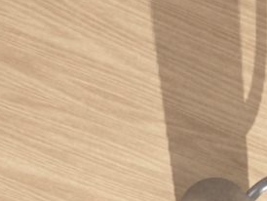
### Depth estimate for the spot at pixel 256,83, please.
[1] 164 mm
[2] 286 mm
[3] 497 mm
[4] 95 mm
2

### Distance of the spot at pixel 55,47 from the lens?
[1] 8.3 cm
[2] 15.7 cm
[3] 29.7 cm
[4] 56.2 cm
3

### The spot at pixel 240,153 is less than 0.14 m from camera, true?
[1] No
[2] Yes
1

